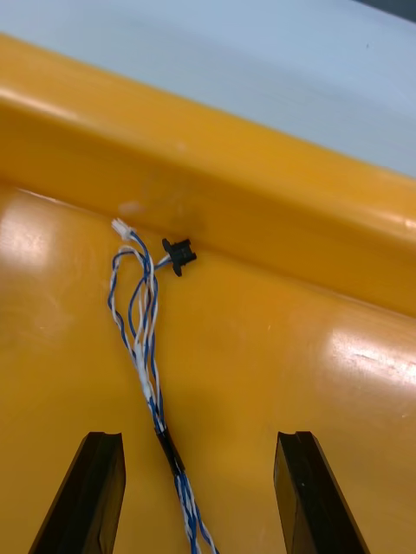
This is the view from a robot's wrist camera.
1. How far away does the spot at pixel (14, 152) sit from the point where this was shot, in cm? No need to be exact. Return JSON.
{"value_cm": 10}
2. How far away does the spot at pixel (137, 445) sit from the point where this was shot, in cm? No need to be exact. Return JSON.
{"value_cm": 13}
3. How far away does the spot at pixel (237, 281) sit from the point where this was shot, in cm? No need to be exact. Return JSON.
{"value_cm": 14}
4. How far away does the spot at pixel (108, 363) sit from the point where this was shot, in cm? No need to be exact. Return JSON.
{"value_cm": 13}
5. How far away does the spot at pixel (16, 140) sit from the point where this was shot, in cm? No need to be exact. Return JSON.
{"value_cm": 9}
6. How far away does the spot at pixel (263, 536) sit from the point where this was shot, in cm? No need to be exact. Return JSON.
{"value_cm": 13}
